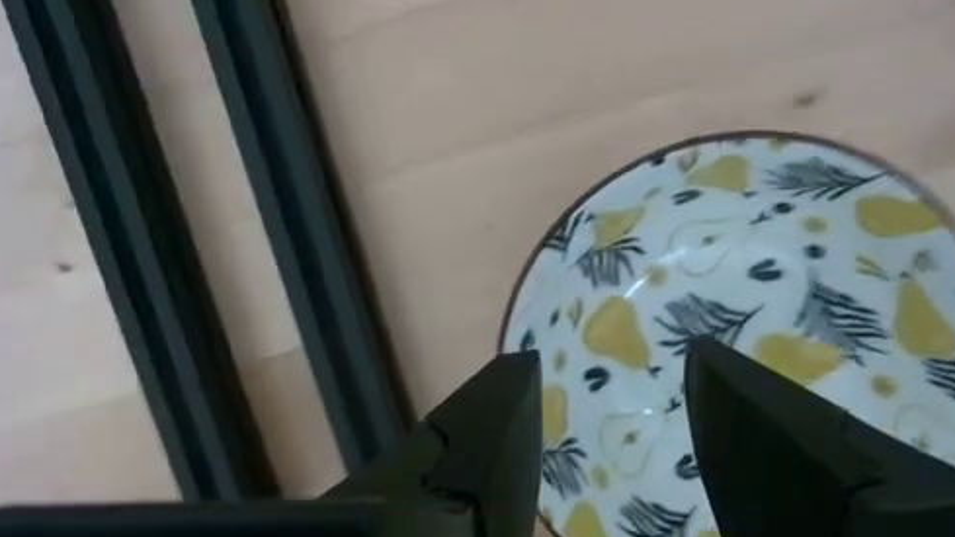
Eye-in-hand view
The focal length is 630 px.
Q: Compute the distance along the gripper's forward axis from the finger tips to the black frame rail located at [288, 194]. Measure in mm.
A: Roughly 80 mm.
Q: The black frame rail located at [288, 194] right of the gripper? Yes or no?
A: no
